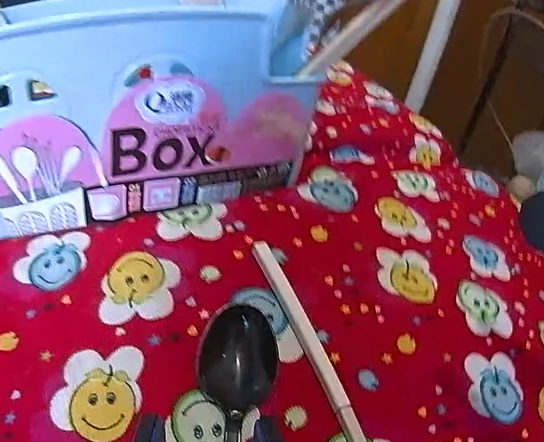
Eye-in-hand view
I'm trying to tell which is farther from the camera, the spot at pixel <108, 253> or the spot at pixel <519, 307>. the spot at pixel <519, 307>
Please report the distance between the lens and the spot at pixel <249, 244>. ~20.5 centimetres
Report the depth value at the spot at pixel <63, 142>. ~16.5 centimetres
So how far away from us is the spot at pixel <395, 242> in this picture? ~23.0 centimetres
How far does the spot at pixel <108, 253> sit from the spot at pixel <9, 203>? ~5.7 centimetres
Which one is less deep in the scene, the spot at pixel <479, 439> or the spot at pixel <9, 203>? the spot at pixel <479, 439>
